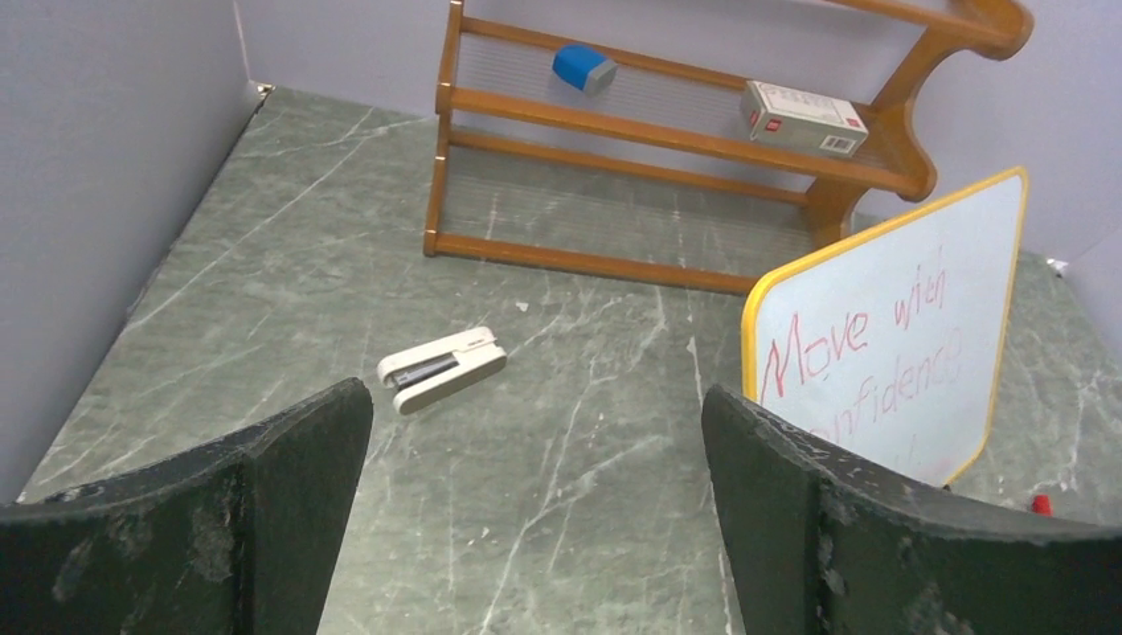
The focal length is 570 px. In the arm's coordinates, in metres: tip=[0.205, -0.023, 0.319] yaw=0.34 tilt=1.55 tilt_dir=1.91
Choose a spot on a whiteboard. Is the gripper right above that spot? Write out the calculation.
Whiteboard: at (875, 318)
Spot straight below the gripper: (439, 618)
Gap right in the picture ~ 0.245 m
Gap up in the picture ~ 0.155 m
Picture right, in the arm's axes = (cos(yaw), sin(yaw)) = (cos(0.34), sin(0.34)) = (0.943, 0.333)
Picture up, in the arm's axes = (-sin(yaw), cos(yaw)) = (-0.333, 0.943)
Move = gap right * picture right + gap up * picture up = 0.245 * (0.943, 0.333) + 0.155 * (-0.333, 0.943) = (0.179, 0.228) m
Goal = tip + move = (0.205, -0.023) + (0.179, 0.228) = (0.384, 0.205) m
Distance to move = sqrt(0.179**2 + 0.228**2) = 0.290 m
Lined up (within 0.02 m)? 0.290 >= 0.02, so no
